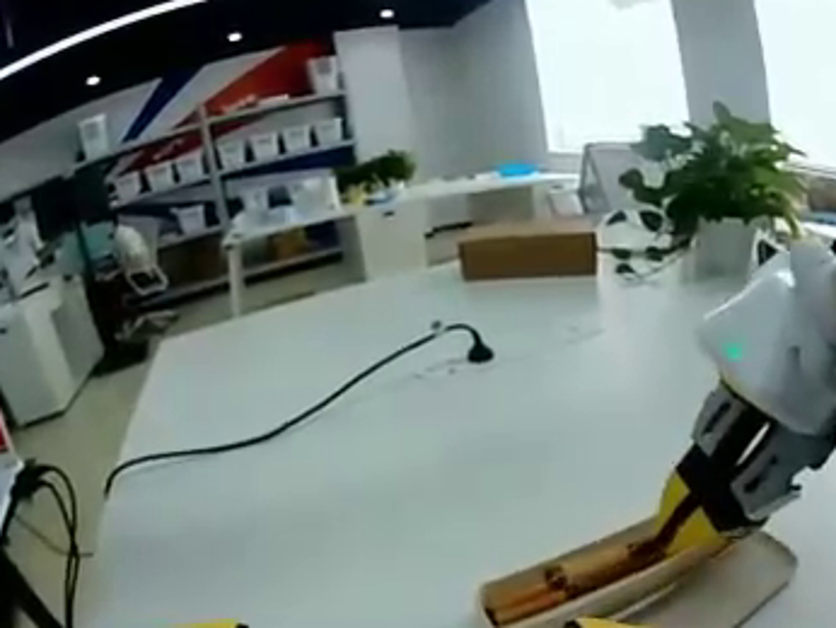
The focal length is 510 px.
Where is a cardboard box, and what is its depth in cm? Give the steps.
Pixel: (556, 247)
Endpoints: (459, 252), (595, 246)
Apparent size = sqrt((595 - 459)^2 + (252 - 246)^2) = 136 px
True size ≈ 29.3 cm
Distance from the camera = focal length * true size / apparent size = 510 * 29.3 / 136 = 109.9 cm
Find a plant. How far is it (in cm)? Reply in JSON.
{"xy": [723, 170], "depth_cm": 82.3}
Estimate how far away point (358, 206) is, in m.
3.06
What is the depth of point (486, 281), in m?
1.10
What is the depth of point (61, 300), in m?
3.34
